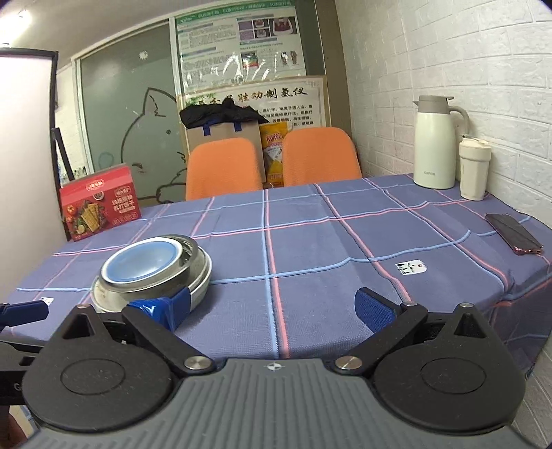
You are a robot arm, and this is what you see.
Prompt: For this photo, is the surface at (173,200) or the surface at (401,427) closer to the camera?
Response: The surface at (401,427).

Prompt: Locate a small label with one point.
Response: (411,268)

